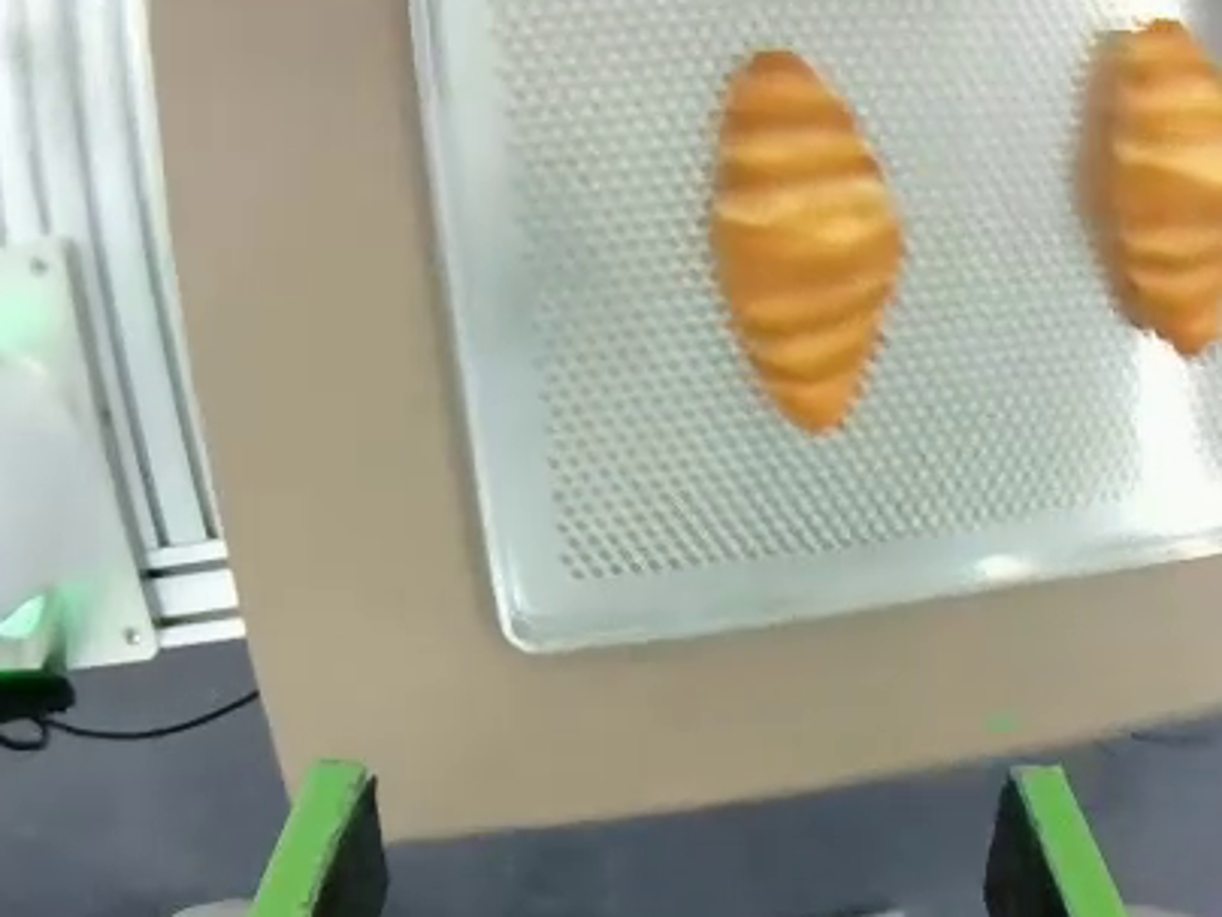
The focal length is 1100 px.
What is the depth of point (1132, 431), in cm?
47.8
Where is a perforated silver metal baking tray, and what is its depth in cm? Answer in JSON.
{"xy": [1029, 440], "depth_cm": 47.1}
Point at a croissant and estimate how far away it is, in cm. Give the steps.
Pixel: (806, 231)
Opposite edges: (807, 62), (807, 428)
Apparent size = 428 - 62 = 366 px
Physical size ≈ 14.1 cm
Distance = focal length * physical size / apparent size = 1100 * 14.1 / 366 = 42.4 cm
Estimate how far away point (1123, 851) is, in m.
1.681
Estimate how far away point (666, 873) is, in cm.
157.8
